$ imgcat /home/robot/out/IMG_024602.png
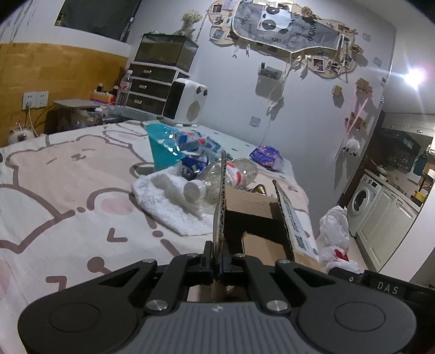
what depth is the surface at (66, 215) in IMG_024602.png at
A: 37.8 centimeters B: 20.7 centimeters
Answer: B
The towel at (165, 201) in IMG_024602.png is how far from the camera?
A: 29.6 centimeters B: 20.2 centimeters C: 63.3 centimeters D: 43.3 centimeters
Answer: A
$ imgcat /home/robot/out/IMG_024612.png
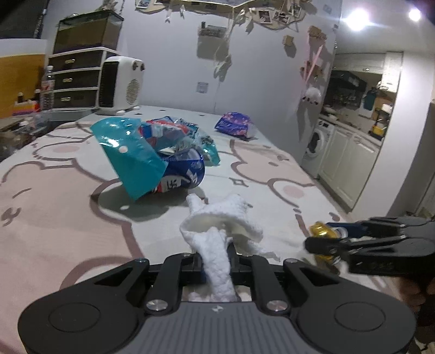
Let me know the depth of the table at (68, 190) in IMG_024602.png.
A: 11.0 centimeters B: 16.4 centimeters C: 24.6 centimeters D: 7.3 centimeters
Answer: C
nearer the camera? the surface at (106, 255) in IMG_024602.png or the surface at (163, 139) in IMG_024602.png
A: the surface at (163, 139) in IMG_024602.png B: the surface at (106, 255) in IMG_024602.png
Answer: B
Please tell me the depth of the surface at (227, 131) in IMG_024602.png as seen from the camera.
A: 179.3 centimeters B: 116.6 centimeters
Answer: B
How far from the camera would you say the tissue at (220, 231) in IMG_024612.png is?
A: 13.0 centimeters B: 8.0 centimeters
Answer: A
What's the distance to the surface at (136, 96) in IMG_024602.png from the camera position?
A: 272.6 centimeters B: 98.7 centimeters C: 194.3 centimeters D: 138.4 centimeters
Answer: B
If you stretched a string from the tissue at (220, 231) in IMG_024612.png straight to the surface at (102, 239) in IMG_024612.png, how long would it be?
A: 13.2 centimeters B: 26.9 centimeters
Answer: A
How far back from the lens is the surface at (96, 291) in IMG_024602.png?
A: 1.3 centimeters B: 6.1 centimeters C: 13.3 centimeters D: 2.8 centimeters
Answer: B
